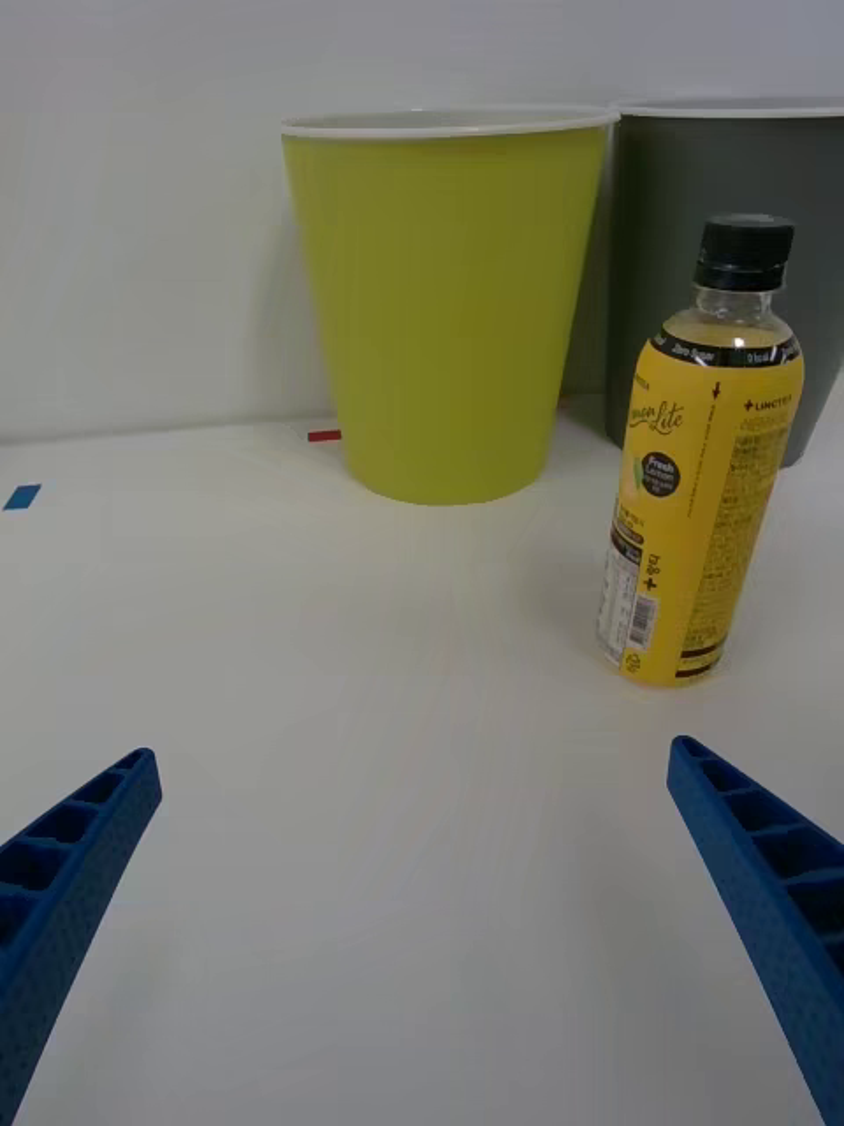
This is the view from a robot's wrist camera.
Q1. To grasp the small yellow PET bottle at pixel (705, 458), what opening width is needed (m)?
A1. About 0.063 m across.

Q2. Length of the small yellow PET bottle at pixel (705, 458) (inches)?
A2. Approximately 8.0 in.

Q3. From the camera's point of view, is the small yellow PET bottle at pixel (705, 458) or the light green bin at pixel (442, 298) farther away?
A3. The more distant is the light green bin.

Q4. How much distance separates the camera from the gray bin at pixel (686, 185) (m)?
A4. The depth is 0.406 m.

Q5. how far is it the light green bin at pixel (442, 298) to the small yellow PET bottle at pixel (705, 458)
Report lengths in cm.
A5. roughly 19.4 cm

